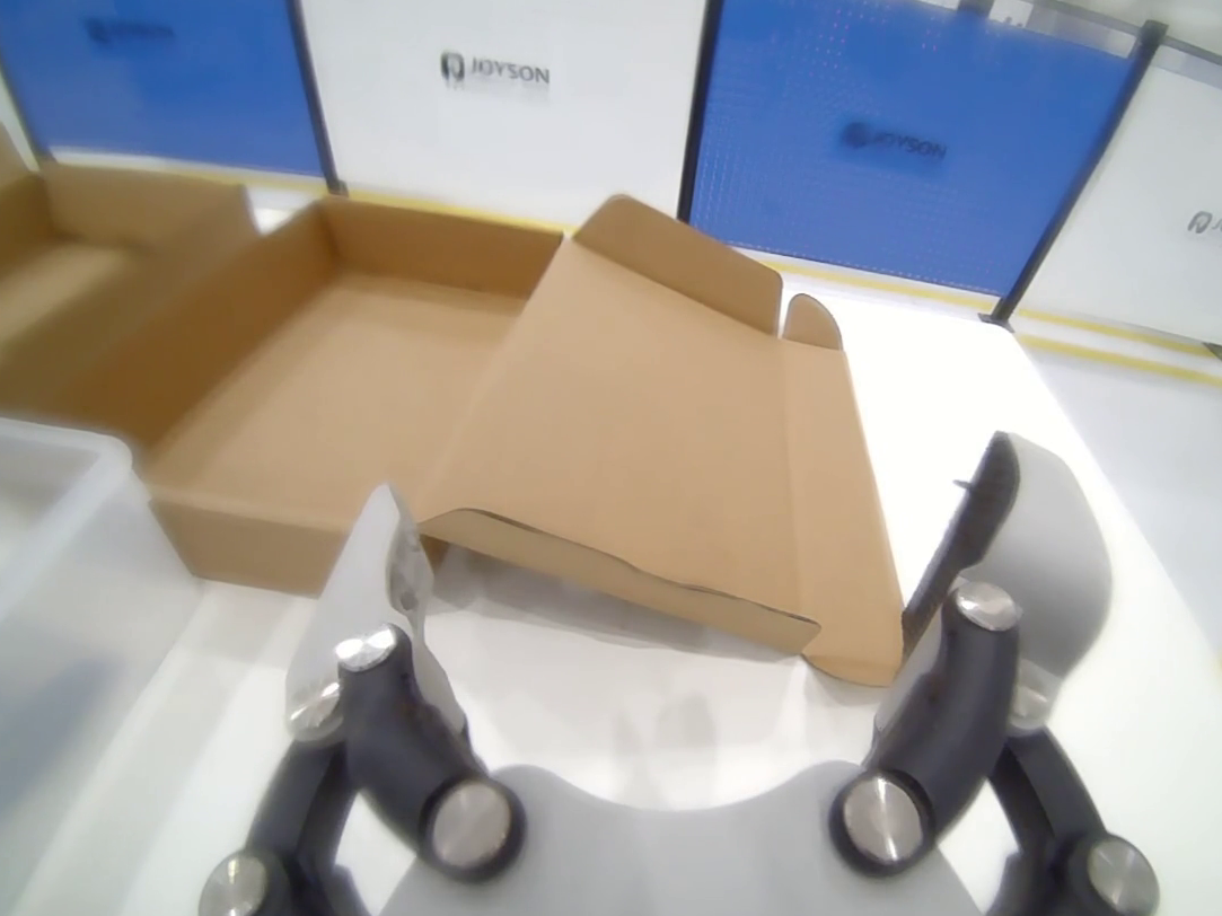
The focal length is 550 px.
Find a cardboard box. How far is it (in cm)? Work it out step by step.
Location: (601, 410)
Opposite edges: (129, 341), (866, 460)
Size in pixels = sqrt((866 - 129)^2 + (460 - 341)^2) = 747 px
True size ≈ 48.3 cm
Depth = focal length * true size / size in pixels = 550 * 48.3 / 747 = 35.6 cm
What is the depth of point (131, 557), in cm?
22.0
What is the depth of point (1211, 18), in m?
1.684
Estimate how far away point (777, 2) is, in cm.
175.2
